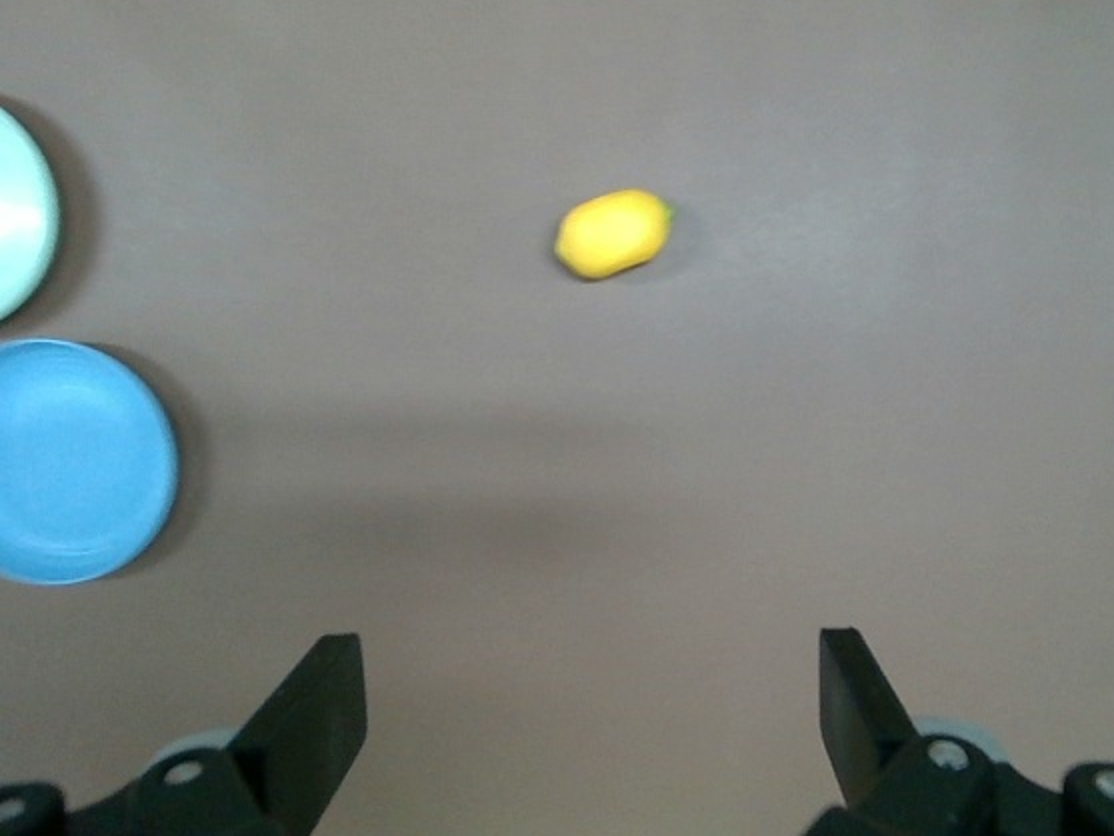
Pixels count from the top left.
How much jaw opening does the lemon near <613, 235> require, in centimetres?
5.8 centimetres

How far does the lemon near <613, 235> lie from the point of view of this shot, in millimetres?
570 millimetres

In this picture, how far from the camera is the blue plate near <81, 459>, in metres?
0.629 metres

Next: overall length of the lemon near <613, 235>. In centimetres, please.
9.6 centimetres

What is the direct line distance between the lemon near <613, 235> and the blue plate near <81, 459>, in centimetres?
47.6 centimetres

